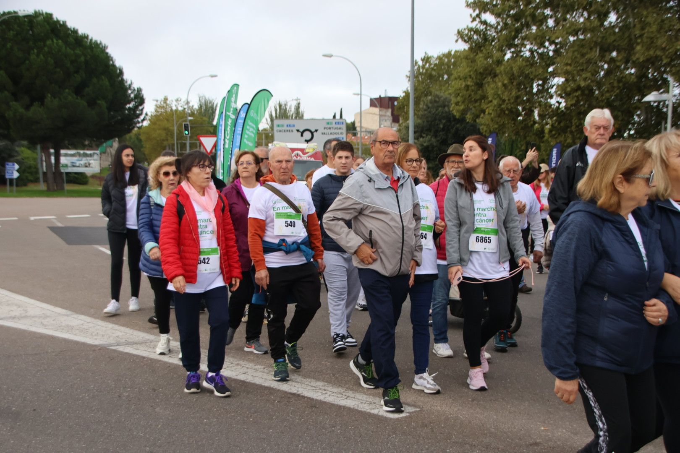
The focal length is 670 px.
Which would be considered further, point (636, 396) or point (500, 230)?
point (500, 230)

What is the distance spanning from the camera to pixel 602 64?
26141 millimetres

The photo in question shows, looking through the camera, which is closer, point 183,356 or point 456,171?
point 183,356

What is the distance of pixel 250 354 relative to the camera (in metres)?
6.21

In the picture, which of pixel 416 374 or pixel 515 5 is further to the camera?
pixel 515 5

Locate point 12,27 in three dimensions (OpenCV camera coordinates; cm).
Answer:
(-2185, -1330, 4444)

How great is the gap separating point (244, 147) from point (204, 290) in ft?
43.7

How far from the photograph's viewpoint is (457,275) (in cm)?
504

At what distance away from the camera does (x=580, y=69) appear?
1005 inches

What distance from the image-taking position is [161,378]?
17.5 ft

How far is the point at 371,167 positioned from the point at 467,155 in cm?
83

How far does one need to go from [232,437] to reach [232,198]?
275 cm

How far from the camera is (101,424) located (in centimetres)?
434

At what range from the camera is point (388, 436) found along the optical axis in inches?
164

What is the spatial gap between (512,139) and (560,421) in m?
33.7

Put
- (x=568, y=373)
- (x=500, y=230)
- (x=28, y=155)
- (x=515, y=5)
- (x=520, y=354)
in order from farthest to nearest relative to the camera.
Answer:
(x=28, y=155) > (x=515, y=5) > (x=520, y=354) > (x=500, y=230) > (x=568, y=373)

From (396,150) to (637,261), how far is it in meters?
2.33

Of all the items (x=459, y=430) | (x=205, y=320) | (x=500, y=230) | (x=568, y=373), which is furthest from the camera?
(x=205, y=320)

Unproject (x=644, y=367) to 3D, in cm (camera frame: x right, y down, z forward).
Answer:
(130, 60, 285)

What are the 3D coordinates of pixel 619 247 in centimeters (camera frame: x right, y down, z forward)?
(118, 9, 281)

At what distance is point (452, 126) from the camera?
5053 centimetres

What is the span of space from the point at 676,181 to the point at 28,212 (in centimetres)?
2505

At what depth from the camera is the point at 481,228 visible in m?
5.14
